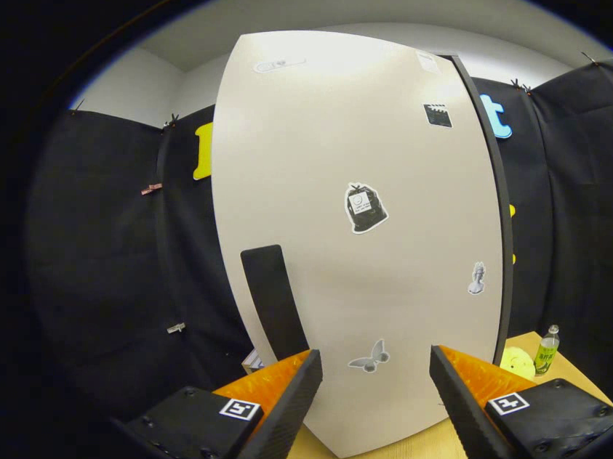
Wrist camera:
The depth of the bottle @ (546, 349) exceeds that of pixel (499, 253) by 4.1 centimeters.
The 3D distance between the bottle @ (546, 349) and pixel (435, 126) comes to 61.3 centimeters.
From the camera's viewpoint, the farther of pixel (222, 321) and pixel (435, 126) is pixel (222, 321).
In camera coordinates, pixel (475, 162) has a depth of 22.4 centimeters.
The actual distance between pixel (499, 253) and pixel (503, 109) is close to 88.3 centimeters.
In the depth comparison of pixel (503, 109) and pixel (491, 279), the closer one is pixel (491, 279).
